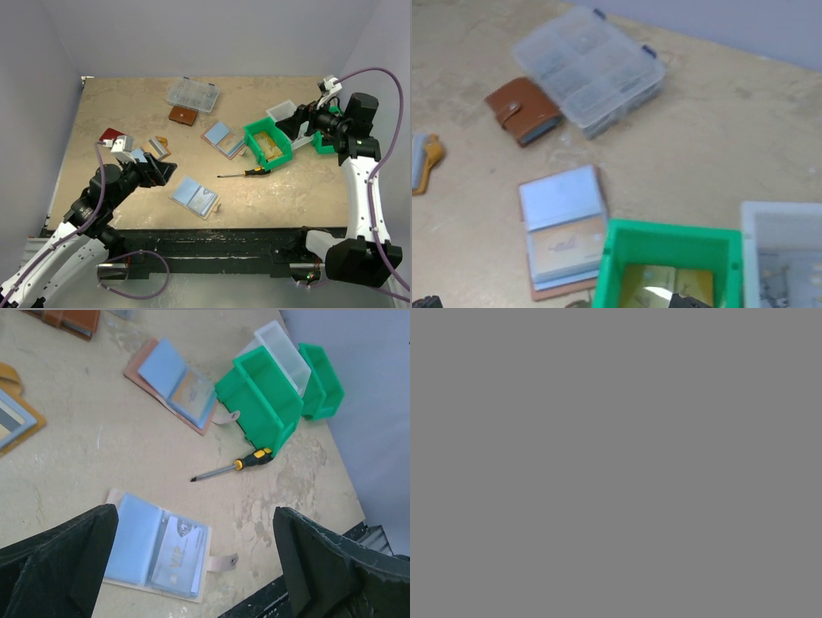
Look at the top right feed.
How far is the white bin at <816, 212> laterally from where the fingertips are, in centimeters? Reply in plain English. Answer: Approximately 22.4 centimetres to the right.
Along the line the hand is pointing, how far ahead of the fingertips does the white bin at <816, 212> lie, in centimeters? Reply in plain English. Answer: It's 16.3 centimetres.
